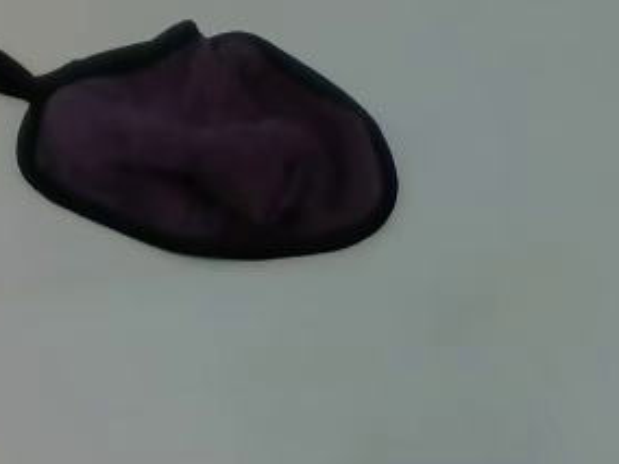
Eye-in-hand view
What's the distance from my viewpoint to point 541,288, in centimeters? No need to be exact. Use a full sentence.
The distance from the camera to point 541,288 is 56 centimeters.
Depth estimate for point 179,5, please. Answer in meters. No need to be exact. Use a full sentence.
Relative to the camera, point 179,5 sits at a depth of 0.65 meters.
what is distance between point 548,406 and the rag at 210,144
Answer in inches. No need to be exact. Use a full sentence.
The straight-line distance between point 548,406 and the rag at 210,144 is 7 inches.
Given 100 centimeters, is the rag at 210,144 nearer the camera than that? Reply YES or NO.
YES
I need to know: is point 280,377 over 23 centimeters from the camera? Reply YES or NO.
YES
